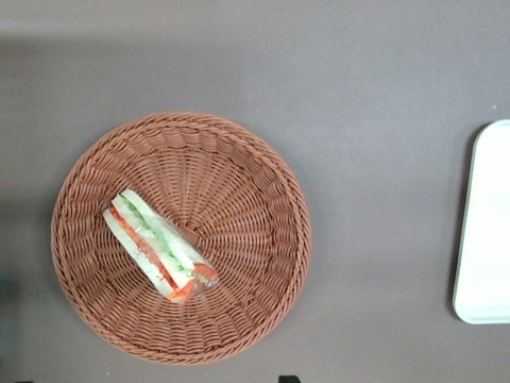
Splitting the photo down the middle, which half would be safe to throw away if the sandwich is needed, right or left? Right
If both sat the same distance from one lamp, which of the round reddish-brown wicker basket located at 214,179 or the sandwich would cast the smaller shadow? The sandwich
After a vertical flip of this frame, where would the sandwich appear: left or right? Left
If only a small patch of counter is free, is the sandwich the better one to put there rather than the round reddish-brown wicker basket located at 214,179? Yes
